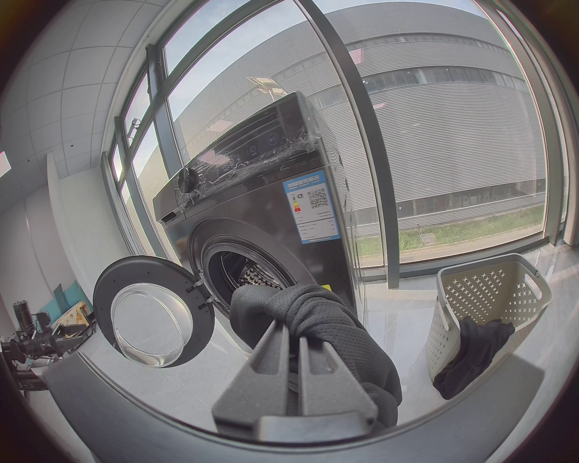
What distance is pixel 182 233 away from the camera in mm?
423

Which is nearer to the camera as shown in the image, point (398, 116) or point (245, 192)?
point (245, 192)

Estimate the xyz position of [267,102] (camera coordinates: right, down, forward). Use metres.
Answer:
(-0.129, -0.768, 0.766)

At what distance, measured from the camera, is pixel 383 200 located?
2.085 ft

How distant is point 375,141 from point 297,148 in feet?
1.851

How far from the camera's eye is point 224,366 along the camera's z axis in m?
0.617

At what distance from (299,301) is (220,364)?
37.24 inches

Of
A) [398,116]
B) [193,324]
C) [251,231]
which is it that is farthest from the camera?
[398,116]

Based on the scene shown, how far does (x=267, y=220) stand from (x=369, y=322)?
739mm

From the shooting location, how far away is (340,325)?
7.1 cm

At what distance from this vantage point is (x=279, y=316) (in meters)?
0.082

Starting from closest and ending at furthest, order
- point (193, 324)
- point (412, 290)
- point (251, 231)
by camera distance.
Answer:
1. point (251, 231)
2. point (193, 324)
3. point (412, 290)

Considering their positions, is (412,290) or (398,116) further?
(412,290)

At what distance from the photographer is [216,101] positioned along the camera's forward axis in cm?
87.5

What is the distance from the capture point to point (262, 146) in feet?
0.734

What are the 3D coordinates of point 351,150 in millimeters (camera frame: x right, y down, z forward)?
(322, -418, 721)

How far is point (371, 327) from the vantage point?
621mm

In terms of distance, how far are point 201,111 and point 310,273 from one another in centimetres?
142.0

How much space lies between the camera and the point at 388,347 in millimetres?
493

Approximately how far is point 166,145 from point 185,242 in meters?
1.327

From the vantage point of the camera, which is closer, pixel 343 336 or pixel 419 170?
pixel 343 336

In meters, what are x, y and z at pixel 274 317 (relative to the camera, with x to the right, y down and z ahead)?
(-0.009, 0.051, 0.085)

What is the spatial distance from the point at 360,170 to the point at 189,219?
0.794 m
